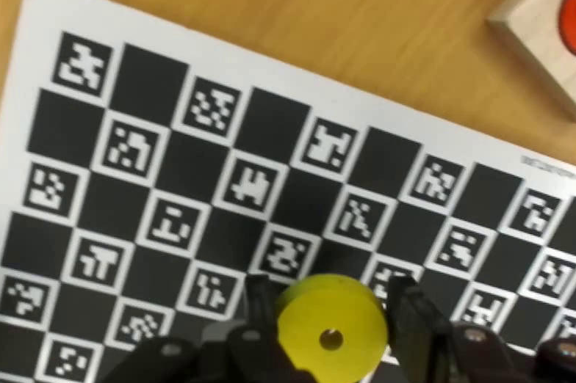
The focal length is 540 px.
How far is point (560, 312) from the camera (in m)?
0.20
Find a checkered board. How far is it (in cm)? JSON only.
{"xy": [197, 166], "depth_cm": 17.2}
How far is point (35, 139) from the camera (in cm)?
16.4
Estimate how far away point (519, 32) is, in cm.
16.1
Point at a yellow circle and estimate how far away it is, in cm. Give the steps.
Pixel: (330, 318)
Edges: (302, 280), (364, 376)
Apparent span = √((364 − 302)² + (376 − 280)²) = 114 px
Real span ≈ 3.6 cm
Depth = focal length × real span ÷ apparent span = 540 × 3.6 ÷ 114 = 17.1 cm
